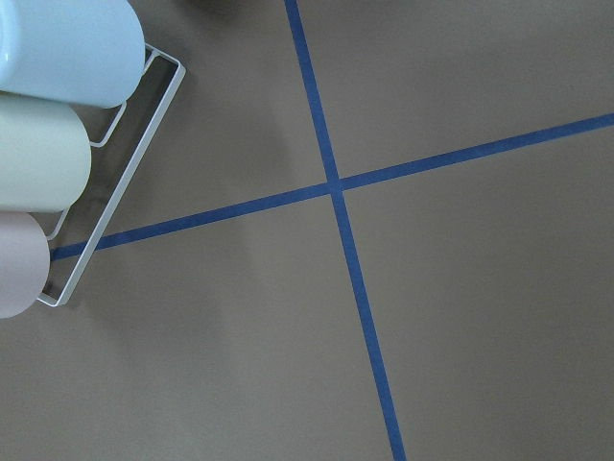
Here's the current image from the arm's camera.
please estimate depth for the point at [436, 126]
365 mm
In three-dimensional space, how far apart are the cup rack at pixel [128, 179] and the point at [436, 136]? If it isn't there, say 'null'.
259 mm
